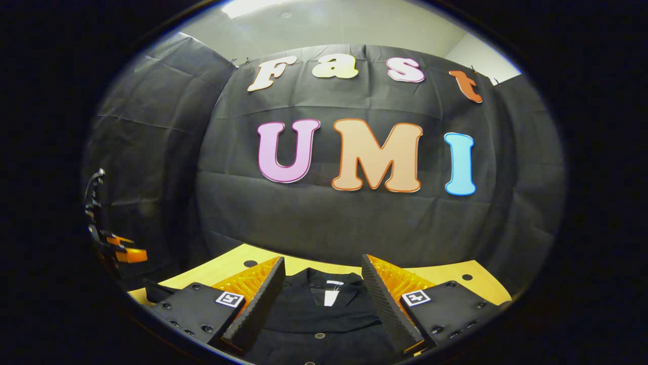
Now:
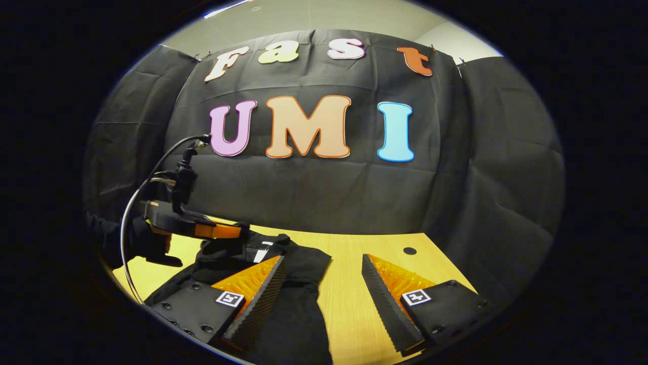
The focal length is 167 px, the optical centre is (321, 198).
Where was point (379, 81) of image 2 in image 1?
[444, 110]
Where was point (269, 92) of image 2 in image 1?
[331, 112]
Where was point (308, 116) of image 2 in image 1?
[380, 145]
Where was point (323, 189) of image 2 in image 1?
[393, 225]
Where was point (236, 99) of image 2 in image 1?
[292, 115]
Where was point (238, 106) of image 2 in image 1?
[295, 125]
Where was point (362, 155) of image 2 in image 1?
[431, 189]
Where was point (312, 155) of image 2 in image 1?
[383, 189]
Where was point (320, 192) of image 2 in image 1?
[390, 229]
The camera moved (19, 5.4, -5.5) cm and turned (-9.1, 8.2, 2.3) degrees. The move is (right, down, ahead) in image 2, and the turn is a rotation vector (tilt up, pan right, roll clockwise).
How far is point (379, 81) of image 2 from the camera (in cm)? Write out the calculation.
In image 1: (444, 110)
Lens distortion: too large to triangulate
Depth ≈ 56.3 cm
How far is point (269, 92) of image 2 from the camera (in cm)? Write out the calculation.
In image 1: (331, 112)
Lens distortion: too large to triangulate
Depth ≈ 61.6 cm
